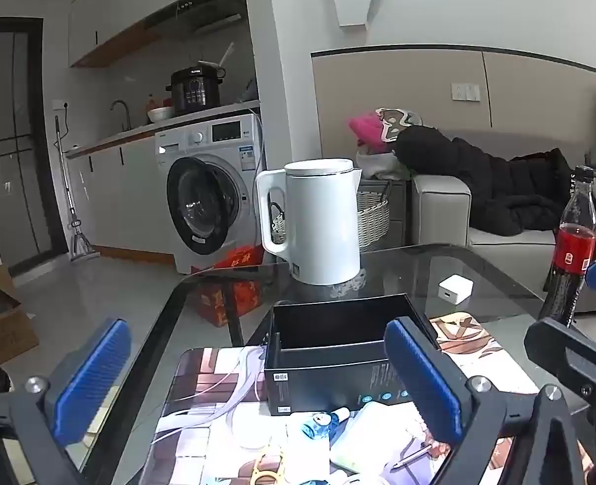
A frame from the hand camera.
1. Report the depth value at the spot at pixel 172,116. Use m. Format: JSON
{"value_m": 1.49}
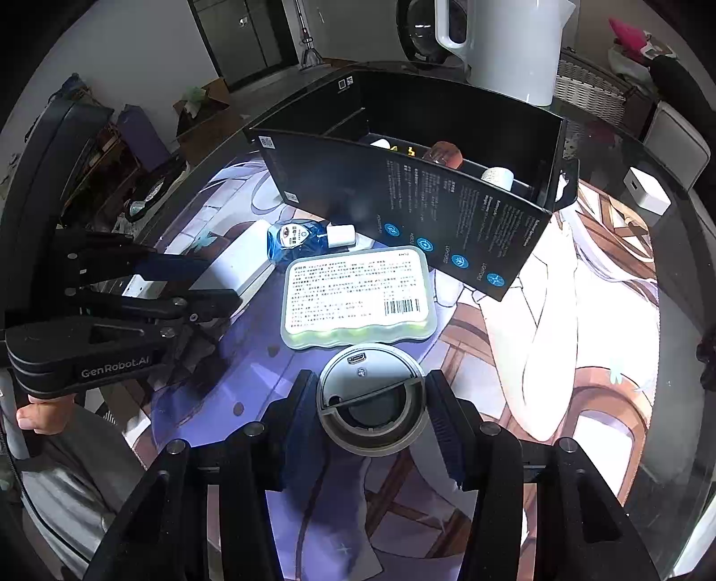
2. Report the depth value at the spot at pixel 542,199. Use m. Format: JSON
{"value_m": 0.10}
